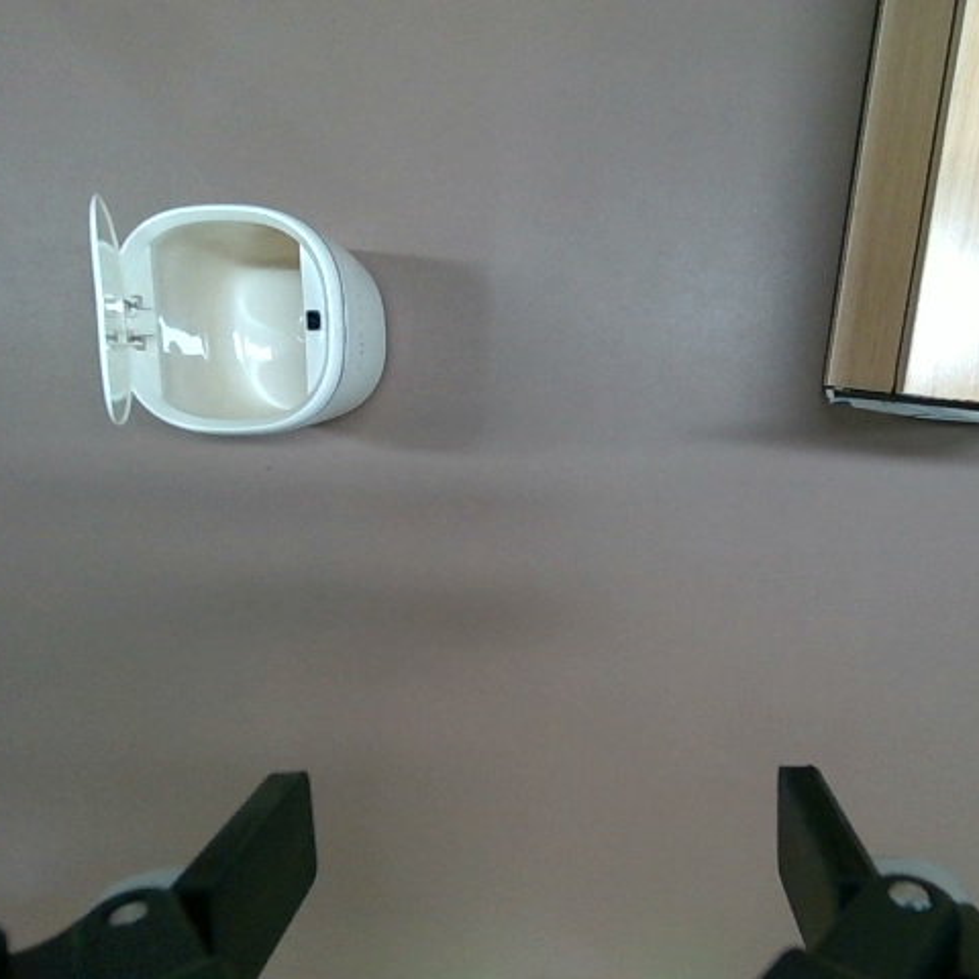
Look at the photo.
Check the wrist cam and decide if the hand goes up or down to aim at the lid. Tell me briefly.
From the wrist cam's viewpoint, getting the tool on the lid means going up.
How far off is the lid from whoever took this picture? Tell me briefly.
The lid has a depth from the camera of 42.4 cm.
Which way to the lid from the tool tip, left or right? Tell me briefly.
Relative to the gripper, the lid is on the left.
